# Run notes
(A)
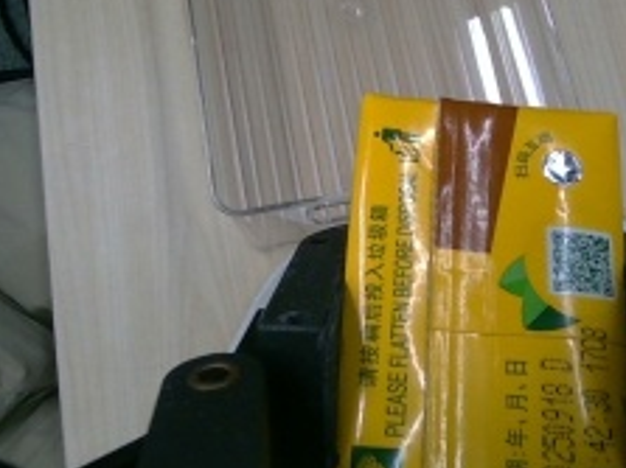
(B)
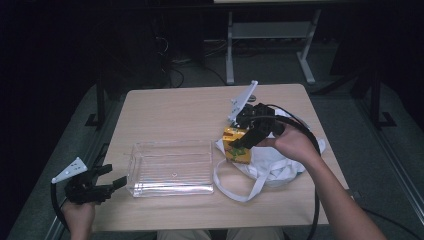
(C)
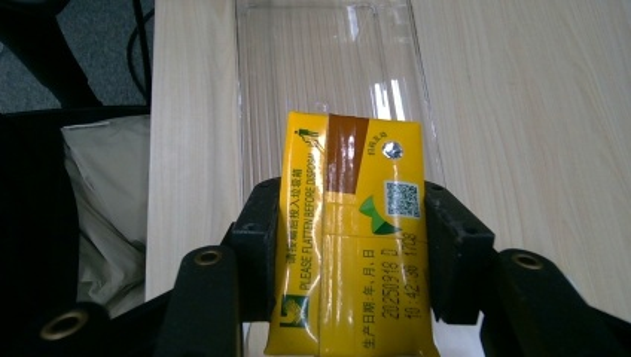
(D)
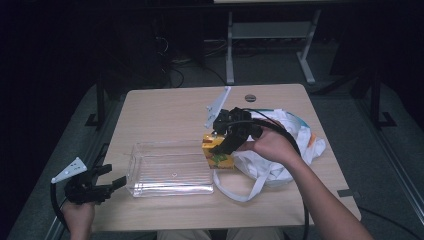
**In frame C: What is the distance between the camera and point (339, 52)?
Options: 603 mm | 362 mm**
362 mm

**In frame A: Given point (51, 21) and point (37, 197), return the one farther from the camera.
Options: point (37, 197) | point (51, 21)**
point (37, 197)

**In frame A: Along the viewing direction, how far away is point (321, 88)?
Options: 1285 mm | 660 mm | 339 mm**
339 mm

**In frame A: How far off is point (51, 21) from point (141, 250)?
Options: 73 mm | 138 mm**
138 mm

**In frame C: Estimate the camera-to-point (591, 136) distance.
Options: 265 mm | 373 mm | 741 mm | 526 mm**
373 mm

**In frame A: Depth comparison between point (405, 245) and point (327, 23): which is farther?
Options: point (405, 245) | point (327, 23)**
point (327, 23)

